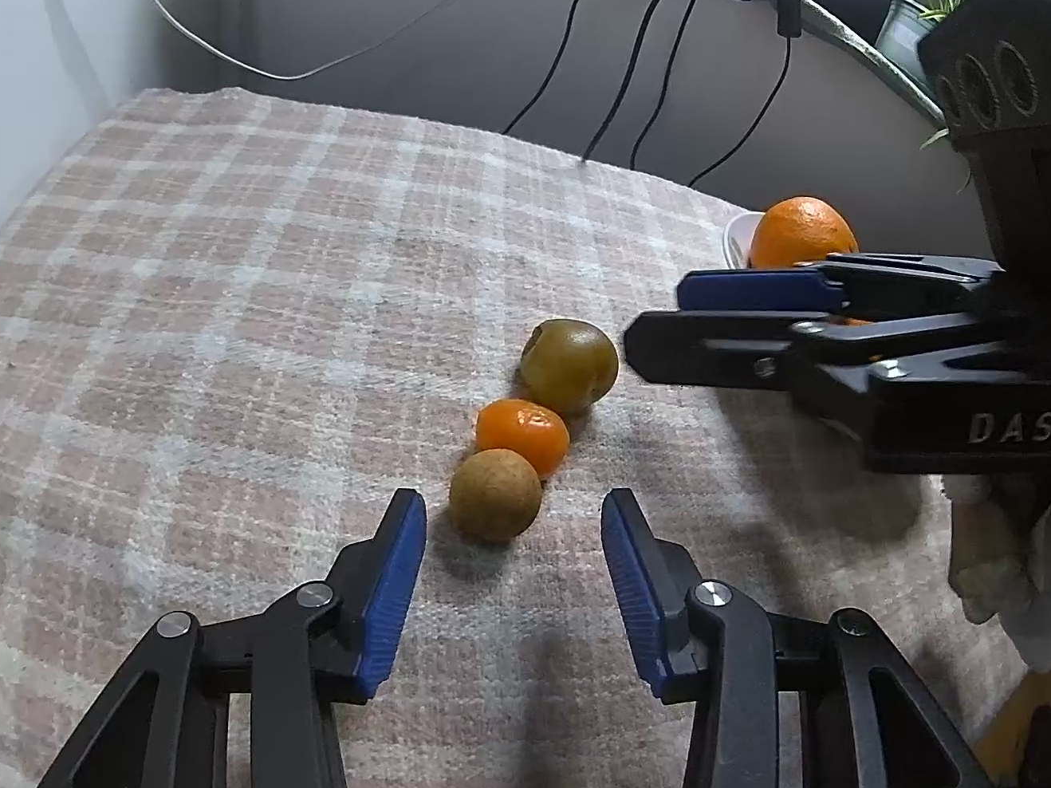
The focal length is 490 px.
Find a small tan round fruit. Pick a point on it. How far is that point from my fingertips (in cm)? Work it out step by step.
Where the fingertips would meet: pixel (514, 502), depth ≈ 13.1 cm
Small tan round fruit: pixel (494, 491), depth ≈ 12.3 cm
Forward = object depth − fingertip depth = 12.3 − 13.1 = -0.8 cm
Right of the fingertips ≈ -0.5 cm
Down from the fingertips ≈ -0.5 cm
Total distance = √(forward² + right² + down²) = √((-0.8)² + (-0.5)² + (-0.5)²) = 1.1 cm
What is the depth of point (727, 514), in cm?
16.5
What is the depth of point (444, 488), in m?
0.142
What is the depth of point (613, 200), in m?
0.277
